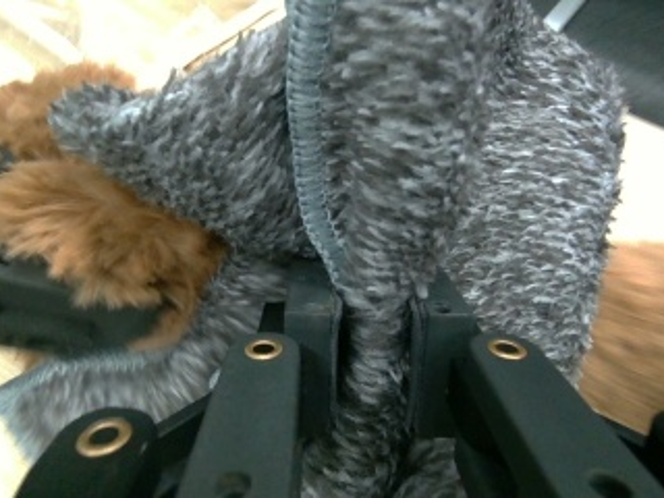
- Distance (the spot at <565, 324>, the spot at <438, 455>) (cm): 4
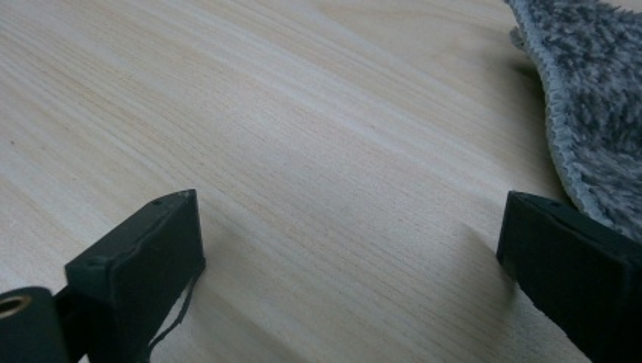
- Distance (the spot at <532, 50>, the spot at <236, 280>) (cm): 12
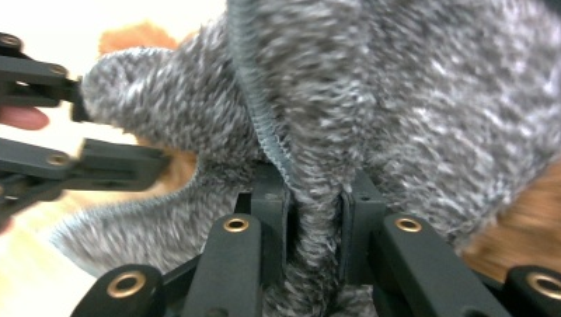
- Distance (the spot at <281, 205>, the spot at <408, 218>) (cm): 3
